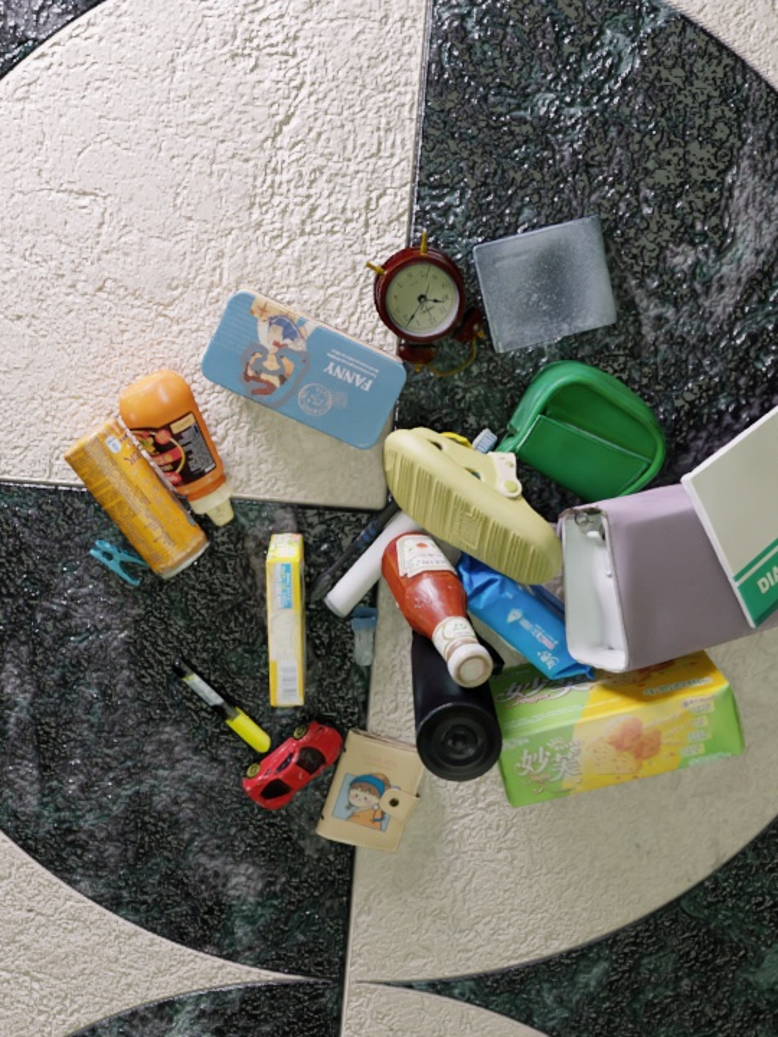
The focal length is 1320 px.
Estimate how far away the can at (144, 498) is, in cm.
119.0
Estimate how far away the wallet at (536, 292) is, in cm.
115.3
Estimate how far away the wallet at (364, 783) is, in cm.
128.8
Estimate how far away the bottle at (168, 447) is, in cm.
118.2
